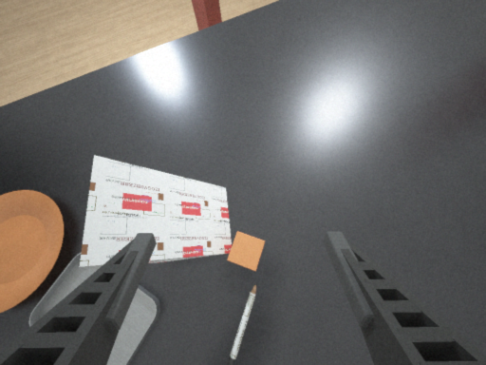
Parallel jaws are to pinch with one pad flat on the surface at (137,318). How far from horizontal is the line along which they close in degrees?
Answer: 90°
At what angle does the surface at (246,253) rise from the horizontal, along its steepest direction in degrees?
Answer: 0°
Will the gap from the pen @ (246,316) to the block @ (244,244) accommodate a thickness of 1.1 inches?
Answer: no
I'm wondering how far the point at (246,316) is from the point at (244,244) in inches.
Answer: 4.2 inches
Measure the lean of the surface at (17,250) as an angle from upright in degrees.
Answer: 90°
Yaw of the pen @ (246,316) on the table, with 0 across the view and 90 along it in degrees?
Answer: 70°
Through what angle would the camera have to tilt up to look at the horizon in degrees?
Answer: 70°
